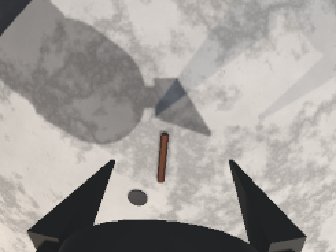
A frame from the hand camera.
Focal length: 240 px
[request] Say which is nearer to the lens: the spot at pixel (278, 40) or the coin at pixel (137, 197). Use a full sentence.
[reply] Checking the spot at pixel (278, 40) against the coin at pixel (137, 197), the one with less depth is the spot at pixel (278, 40).
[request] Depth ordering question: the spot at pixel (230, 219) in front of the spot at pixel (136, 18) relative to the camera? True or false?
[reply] False
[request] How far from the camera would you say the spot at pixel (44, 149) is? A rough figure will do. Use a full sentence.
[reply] The camera sees the spot at pixel (44, 149) at a depth of 0.23 m.
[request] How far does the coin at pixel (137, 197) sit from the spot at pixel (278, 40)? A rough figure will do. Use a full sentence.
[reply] The distance from the spot at pixel (278, 40) to the coin at pixel (137, 197) is 0.20 m.
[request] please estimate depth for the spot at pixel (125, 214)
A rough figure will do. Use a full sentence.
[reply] The spot at pixel (125, 214) lies at roughly 0.25 m from the camera.
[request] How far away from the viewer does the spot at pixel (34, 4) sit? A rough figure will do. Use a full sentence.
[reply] From the viewpoint of this photo, the spot at pixel (34, 4) is 0.18 m away.
